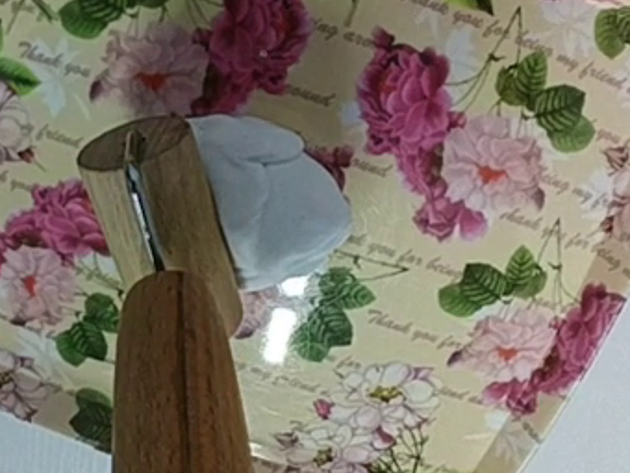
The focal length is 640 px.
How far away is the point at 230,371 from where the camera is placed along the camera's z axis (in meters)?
0.110

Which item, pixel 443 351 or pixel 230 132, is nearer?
pixel 230 132

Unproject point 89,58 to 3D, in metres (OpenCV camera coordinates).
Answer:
(-0.067, -0.054, 0.179)

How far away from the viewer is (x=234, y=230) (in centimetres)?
15.2

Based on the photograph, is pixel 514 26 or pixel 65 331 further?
pixel 65 331

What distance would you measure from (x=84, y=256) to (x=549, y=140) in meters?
0.155

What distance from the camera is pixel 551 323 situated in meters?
0.211

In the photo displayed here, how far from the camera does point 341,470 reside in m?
0.239

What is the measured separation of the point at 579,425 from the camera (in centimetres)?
23.3

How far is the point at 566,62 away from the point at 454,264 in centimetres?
7.2

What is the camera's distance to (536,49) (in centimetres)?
17.6

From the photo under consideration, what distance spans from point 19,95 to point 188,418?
137 mm

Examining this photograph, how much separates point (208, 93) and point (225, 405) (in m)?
0.109

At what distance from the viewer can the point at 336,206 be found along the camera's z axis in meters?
0.164

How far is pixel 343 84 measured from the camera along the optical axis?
0.181 m

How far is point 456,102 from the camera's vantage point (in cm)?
18.3

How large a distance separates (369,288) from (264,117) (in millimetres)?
64

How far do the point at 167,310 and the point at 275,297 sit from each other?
93 mm

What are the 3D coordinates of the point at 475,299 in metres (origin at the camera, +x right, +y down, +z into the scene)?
(0.053, 0.021, 0.208)

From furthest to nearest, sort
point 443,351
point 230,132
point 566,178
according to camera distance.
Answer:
point 443,351 → point 566,178 → point 230,132

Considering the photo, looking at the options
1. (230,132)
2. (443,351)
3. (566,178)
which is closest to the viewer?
(230,132)

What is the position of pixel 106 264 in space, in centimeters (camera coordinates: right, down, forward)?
(-6.9, 1.0, 20.5)
